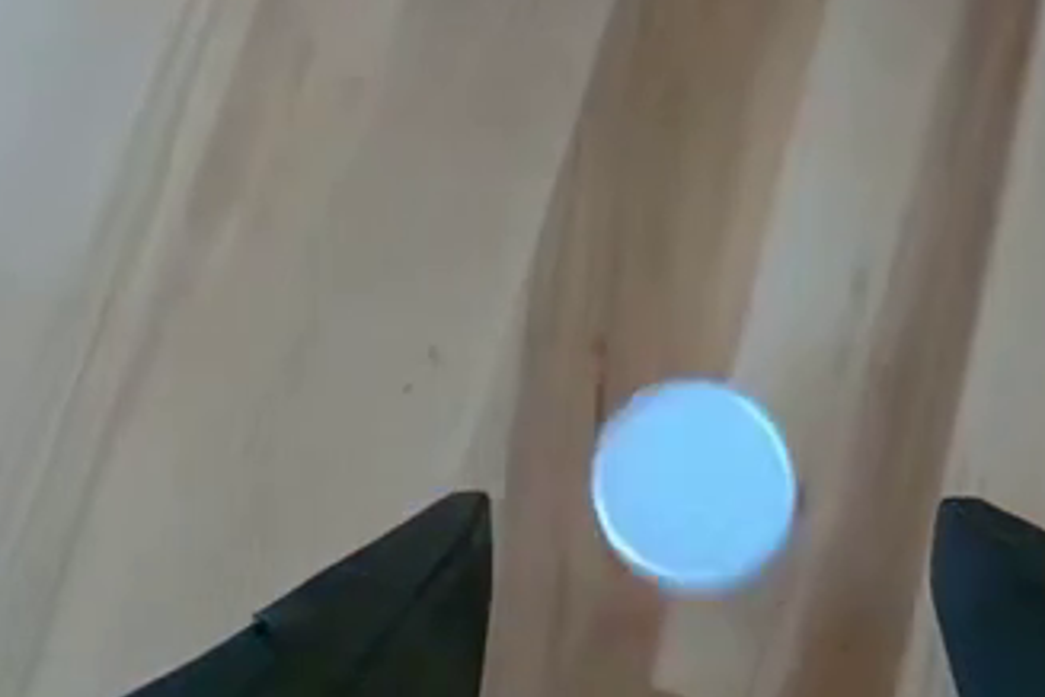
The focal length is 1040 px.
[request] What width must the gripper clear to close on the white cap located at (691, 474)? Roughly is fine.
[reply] Approx. 3 centimeters
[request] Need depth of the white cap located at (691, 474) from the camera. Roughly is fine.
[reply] Approx. 13 centimeters
